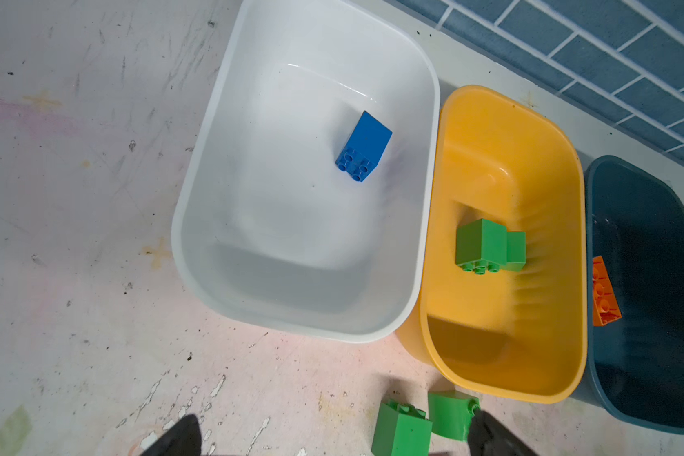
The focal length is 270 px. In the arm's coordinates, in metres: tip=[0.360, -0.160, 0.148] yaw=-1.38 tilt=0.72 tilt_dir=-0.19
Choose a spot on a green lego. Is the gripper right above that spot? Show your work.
Green lego: pixel (402, 432)
Spot straight below the gripper: (280, 362)
Offset right in the picture ≈ 0.090 m
Offset up in the picture ≈ -0.047 m
Picture right, in the arm's axes = (cos(yaw), sin(yaw)) = (cos(-1.38), sin(-1.38)) = (0.190, -0.982)
Picture up, in the arm's axes = (-sin(yaw), cos(yaw)) = (0.982, 0.190)
Move = offset right × picture right + offset up × picture up = 0.090 × (0.190, -0.982) + (-0.047) × (0.982, 0.190) = (-0.029, -0.097) m
Goal = tip + move = (0.360, -0.160) + (-0.029, -0.097) = (0.331, -0.257) m
Length of the move = √((-0.029)² + (-0.097)²) = 0.101 m
Lined up (within 0.02 m)? 0.101 ≥ 0.02, so no
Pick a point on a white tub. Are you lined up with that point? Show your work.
White tub: pixel (299, 245)
Spot straight below the gripper: (280, 362)
Offset right in the picture ≈ 0.012 m
Offset up in the picture ≈ 0.089 m
Picture right, in the arm's axes = (cos(yaw), sin(yaw)) = (cos(-1.38), sin(-1.38)) = (0.190, -0.982)
Picture up, in the arm's axes = (-sin(yaw), cos(yaw)) = (0.982, 0.190)
Move = offset right × picture right + offset up × picture up = 0.012 × (0.190, -0.982) + 0.089 × (0.982, 0.190) = (0.090, 0.005) m
Goal = tip + move = (0.360, -0.160) + (0.090, 0.005) = (0.450, -0.155) m
Length of the move = √(0.090² + 0.005²) = 0.090 m
Lined up (within 0.02 m)? 0.090 ≥ 0.02, so no
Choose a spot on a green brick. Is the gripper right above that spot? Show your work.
Green brick: pixel (481, 237)
Spot straight below the gripper: (280, 362)
Offset right in the picture ≈ 0.175 m
Offset up in the picture ≈ 0.101 m
Picture right, in the arm's axes = (cos(yaw), sin(yaw)) = (cos(-1.38), sin(-1.38)) = (0.190, -0.982)
Picture up, in the arm's axes = (-sin(yaw), cos(yaw)) = (0.982, 0.190)
Move = offset right × picture right + offset up × picture up = 0.175 × (0.190, -0.982) + 0.101 × (0.982, 0.190) = (0.132, -0.153) m
Goal = tip + move = (0.360, -0.160) + (0.132, -0.153) = (0.492, -0.313) m
Length of the move = √(0.132² + (-0.153)²) = 0.202 m
Lined up (within 0.02 m)? 0.202 ≥ 0.02, so no
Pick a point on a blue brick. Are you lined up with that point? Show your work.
Blue brick: pixel (358, 157)
Spot straight below the gripper: (280, 362)
Offset right in the picture ≈ 0.057 m
Offset up in the picture ≈ 0.160 m
Picture right, in the arm's axes = (cos(yaw), sin(yaw)) = (cos(-1.38), sin(-1.38)) = (0.190, -0.982)
Picture up, in the arm's axes = (-sin(yaw), cos(yaw)) = (0.982, 0.190)
Move = offset right × picture right + offset up × picture up = 0.057 × (0.190, -0.982) + 0.160 × (0.982, 0.190) = (0.168, -0.026) m
Goal = tip + move = (0.360, -0.160) + (0.168, -0.026) = (0.528, -0.186) m
Length of the move = √(0.168² + (-0.026)²) = 0.170 m
Lined up (within 0.02 m)? 0.170 ≥ 0.02, so no
